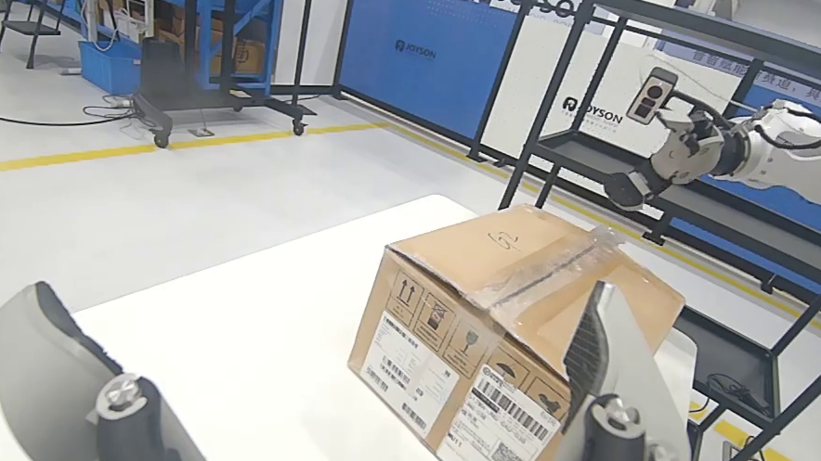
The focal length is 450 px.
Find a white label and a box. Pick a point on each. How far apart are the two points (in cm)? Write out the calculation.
White label: at (401, 368), depth ~ 45.1 cm
Box: at (480, 303), depth ~ 37.4 cm
Difference in the image plane ~ 9.5 cm
Depth difference = 45.1 - 37.4 = 7.7 cm
Distance = sqrt(difference in the image plane**2 + depth difference**2) = sqrt(9.5**2 + 7.7**2) = 12.2 cm
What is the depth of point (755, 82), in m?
2.387
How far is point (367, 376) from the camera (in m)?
0.492
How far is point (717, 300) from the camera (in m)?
2.393
